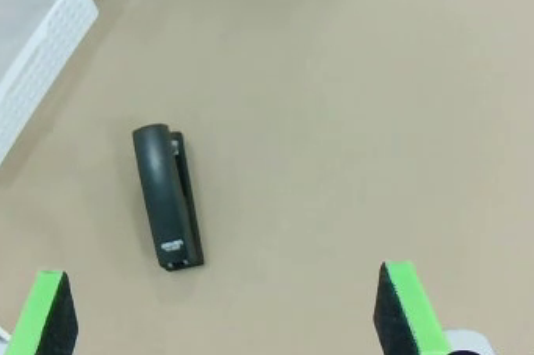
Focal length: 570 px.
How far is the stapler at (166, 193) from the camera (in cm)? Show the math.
Physical size ≈ 11.8 cm
Edge pixels: (155, 123), (180, 270)
Size in pixels = √((180 - 155)² + (270 - 123)²) = 149 px
Distance from the camera = focal length · physical size / size in pixels = 570 · 11.8 / 149 = 45.1 cm
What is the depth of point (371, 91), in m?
0.480
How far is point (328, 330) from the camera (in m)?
0.418
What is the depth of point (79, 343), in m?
0.454
